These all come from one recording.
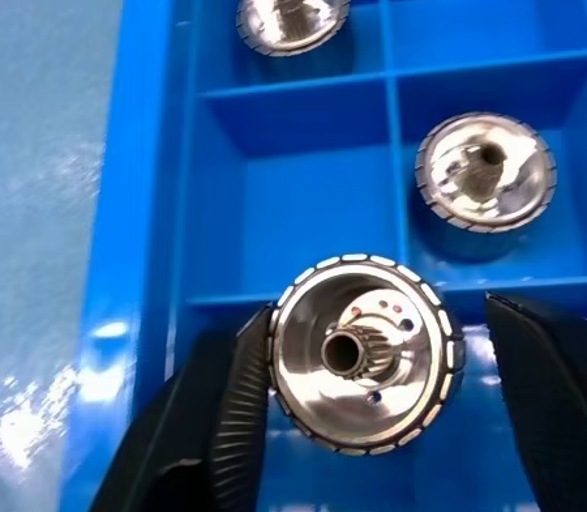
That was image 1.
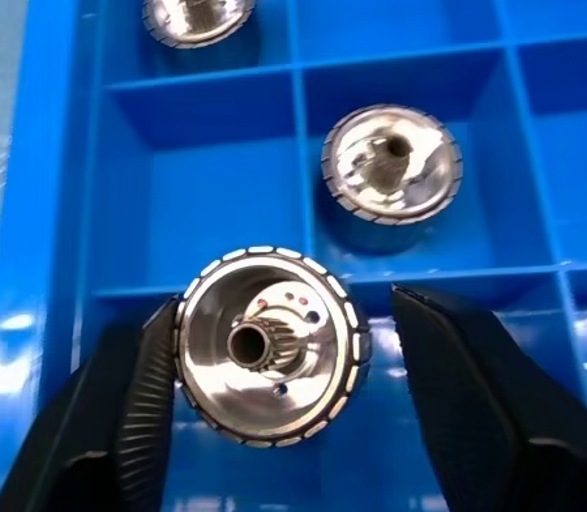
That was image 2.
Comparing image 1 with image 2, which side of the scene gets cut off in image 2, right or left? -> Left
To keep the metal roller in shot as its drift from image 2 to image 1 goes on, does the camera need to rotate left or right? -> Right
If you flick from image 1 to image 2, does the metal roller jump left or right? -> Left
